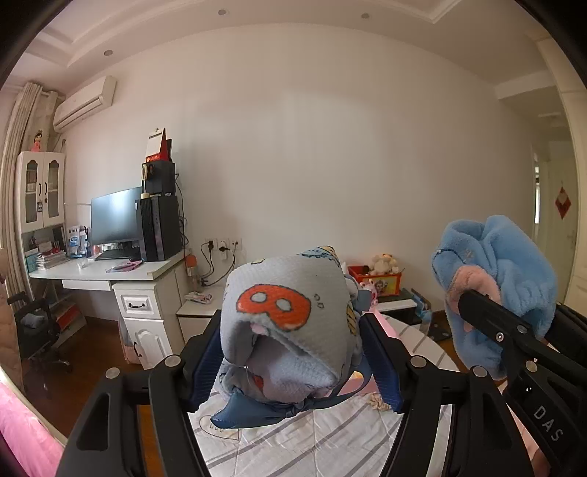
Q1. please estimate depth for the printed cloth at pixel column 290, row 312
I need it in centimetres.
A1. 8

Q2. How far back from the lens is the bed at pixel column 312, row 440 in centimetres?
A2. 25

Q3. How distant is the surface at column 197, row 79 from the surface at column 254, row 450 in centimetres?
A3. 213

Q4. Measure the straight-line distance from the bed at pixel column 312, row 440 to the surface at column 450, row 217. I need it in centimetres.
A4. 216

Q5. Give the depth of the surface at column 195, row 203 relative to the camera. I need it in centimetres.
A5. 152

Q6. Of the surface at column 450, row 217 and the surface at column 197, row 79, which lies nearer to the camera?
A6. surface at column 197, row 79

